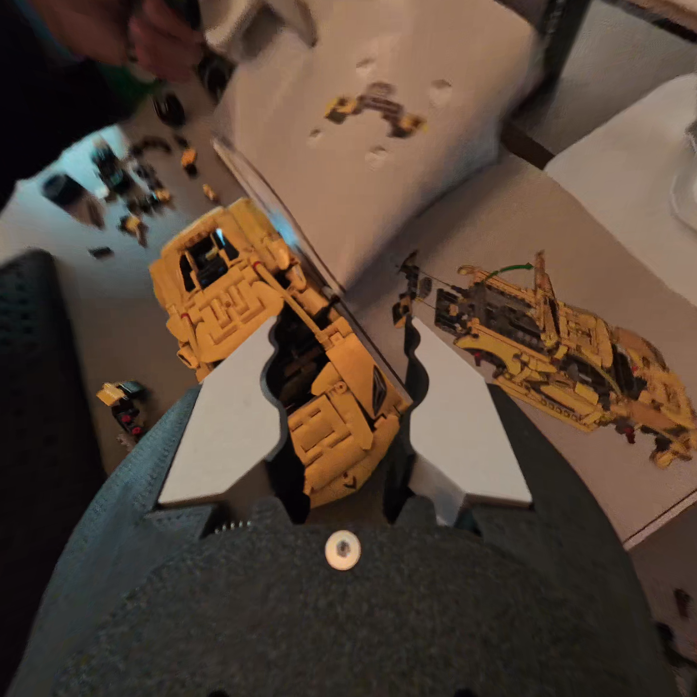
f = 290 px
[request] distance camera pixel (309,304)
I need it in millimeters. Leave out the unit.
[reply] 222
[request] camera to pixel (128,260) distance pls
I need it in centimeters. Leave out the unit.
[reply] 34.0
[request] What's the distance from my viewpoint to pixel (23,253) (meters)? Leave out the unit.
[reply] 0.356
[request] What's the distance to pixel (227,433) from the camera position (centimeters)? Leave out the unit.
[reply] 7.5
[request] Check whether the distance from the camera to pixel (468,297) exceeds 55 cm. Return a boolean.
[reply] false
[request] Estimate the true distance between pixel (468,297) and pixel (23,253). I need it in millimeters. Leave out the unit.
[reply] 512
